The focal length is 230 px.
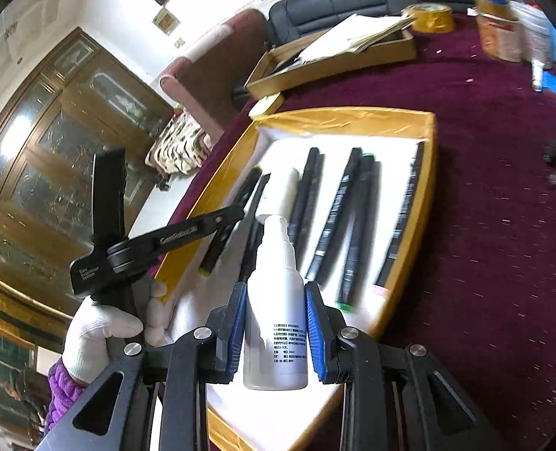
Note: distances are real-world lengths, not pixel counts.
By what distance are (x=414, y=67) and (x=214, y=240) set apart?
0.355m

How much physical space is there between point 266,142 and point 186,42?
7.675 ft

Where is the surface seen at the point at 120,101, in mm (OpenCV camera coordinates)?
(-1911, -1540, 2068)

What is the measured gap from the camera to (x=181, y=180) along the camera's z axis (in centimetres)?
219.6

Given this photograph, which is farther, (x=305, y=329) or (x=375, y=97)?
(x=375, y=97)

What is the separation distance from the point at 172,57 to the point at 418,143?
9.074ft

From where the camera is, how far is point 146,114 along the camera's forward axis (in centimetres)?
239.4

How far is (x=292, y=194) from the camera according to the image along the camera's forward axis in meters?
0.215

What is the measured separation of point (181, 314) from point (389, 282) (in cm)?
22.5

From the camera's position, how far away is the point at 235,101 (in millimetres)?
1250

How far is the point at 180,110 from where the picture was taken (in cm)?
221.3

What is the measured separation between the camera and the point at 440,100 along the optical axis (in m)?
0.190

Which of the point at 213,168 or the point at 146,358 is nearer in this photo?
the point at 146,358

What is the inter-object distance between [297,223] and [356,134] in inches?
4.55

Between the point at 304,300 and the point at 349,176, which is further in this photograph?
the point at 349,176

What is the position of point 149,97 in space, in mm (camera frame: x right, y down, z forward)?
(-1646, -1687, 2357)

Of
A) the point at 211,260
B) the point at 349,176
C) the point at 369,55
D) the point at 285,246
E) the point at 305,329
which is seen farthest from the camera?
the point at 369,55

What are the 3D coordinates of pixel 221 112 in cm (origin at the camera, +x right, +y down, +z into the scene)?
(-33.0, -66.5, 123.0)

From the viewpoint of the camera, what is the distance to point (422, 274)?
139 mm

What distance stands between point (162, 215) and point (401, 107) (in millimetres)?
2285

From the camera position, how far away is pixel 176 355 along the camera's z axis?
0.060 m

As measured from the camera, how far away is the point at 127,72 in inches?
79.23

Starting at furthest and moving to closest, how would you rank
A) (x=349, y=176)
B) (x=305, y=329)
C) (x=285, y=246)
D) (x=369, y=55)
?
(x=369, y=55) > (x=349, y=176) > (x=285, y=246) > (x=305, y=329)
